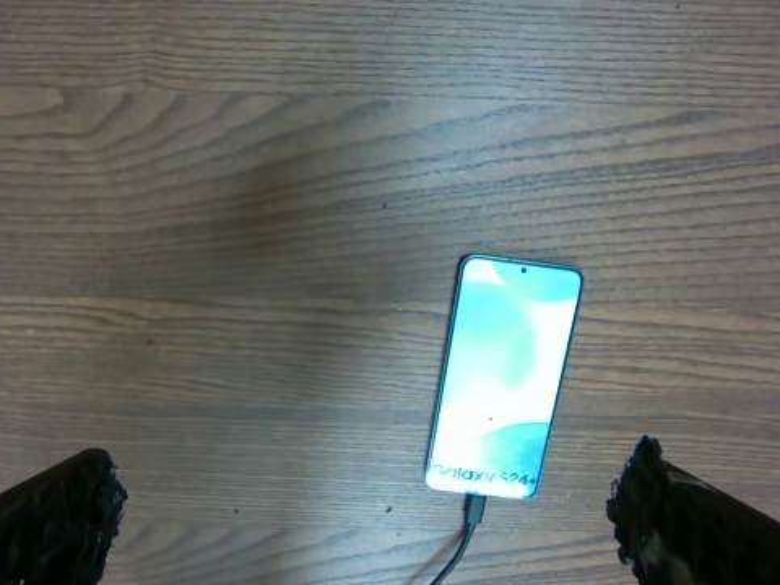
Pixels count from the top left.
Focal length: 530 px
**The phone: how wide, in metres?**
roughly 0.075 m

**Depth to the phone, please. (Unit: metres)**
0.319 m from the camera.

